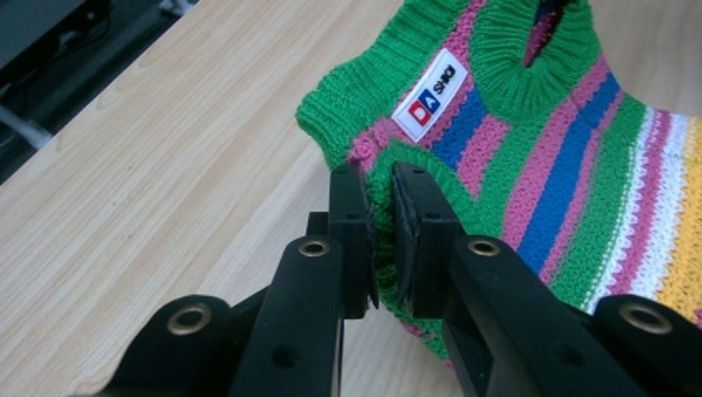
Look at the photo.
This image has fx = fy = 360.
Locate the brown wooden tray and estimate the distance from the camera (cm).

I'd need a view that shows the brown wooden tray, and this one doesn't.

Tell me how far into the scene the white label sits, measured from the camera. Tell me briefly.

Somewhere near 13.1 cm.

